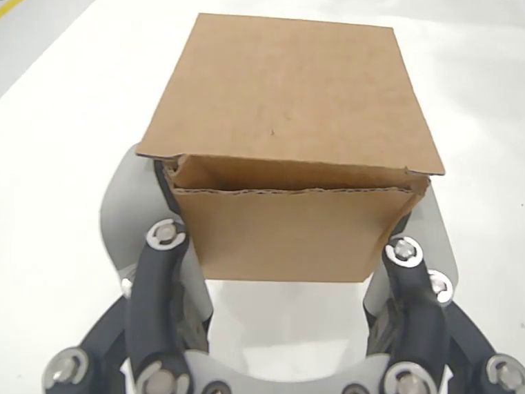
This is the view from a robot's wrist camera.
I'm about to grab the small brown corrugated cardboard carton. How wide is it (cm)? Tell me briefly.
Roughly 8.0 cm.
